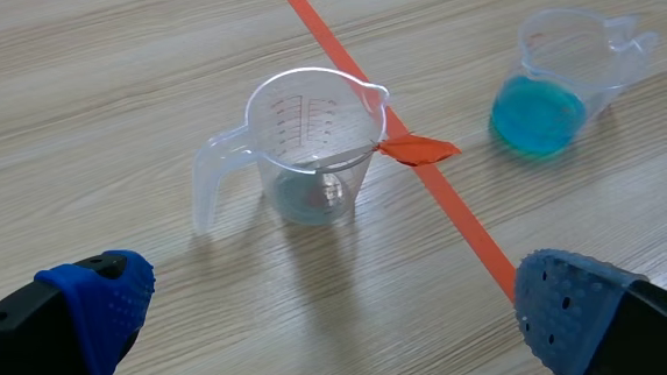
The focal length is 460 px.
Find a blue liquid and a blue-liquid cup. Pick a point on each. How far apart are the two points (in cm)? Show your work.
Blue liquid: pixel (539, 117), depth ~ 37.7 cm
Blue-liquid cup: pixel (582, 56), depth ~ 38.9 cm
Gap in the image plane ~ 7.1 cm
Depth gap = 38.9 - 37.7 = 1.2 cm
Distance = sqrt(gap in the image plane**2 + depth gap**2) = sqrt(7.1**2 + 1.2**2) = 7.2 cm
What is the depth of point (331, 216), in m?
0.36
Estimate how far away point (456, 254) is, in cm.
36.3
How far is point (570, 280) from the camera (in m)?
0.09
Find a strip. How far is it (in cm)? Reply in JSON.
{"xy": [438, 184], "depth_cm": 39.3}
